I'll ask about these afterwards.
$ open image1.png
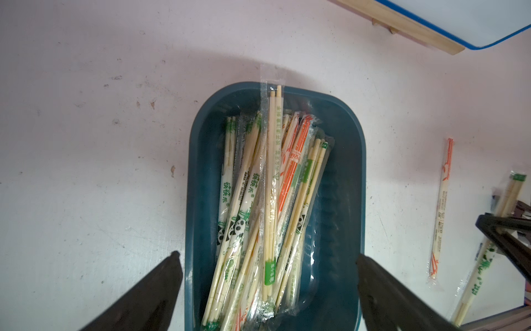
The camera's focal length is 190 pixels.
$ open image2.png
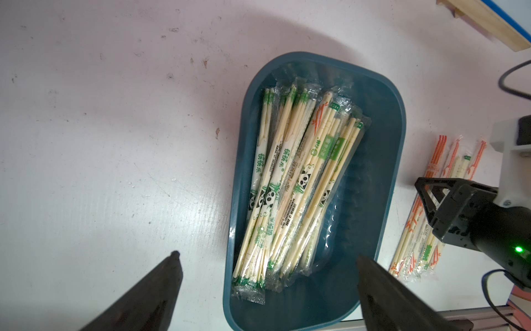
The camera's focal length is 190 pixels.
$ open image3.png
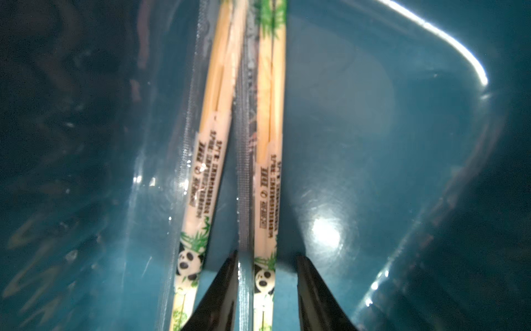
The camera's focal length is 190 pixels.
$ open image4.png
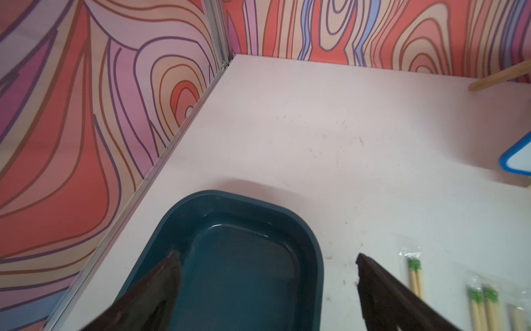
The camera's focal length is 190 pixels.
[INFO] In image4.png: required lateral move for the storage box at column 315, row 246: right
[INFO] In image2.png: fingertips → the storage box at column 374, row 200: 0.17 m
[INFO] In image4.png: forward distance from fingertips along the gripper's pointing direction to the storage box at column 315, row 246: 0.05 m
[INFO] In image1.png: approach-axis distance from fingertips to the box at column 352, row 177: 0.11 m
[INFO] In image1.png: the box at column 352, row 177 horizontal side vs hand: right
